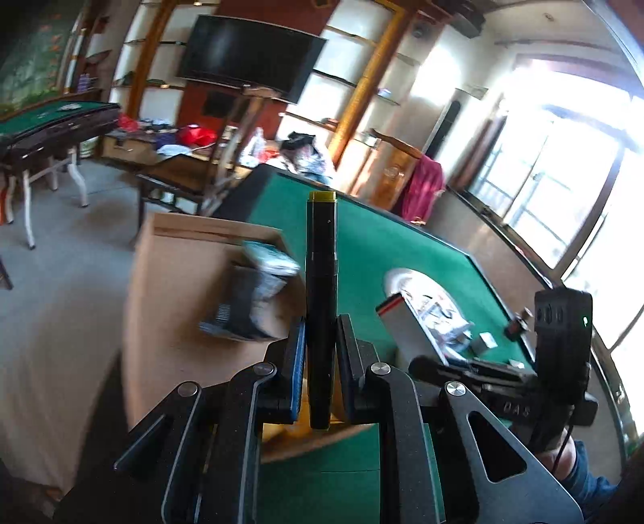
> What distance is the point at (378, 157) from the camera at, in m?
Estimated at 1.344 m.
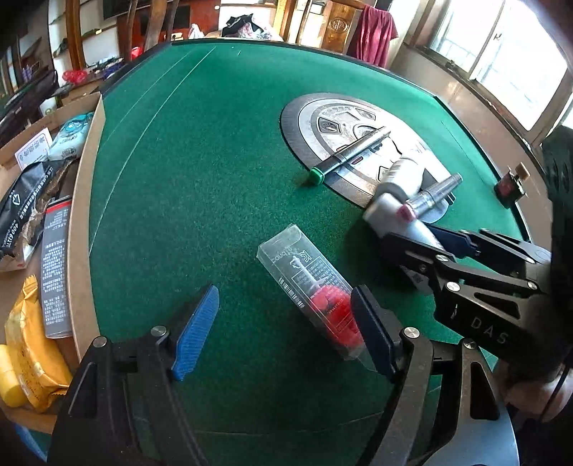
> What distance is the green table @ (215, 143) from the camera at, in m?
Estimated at 0.184 m.
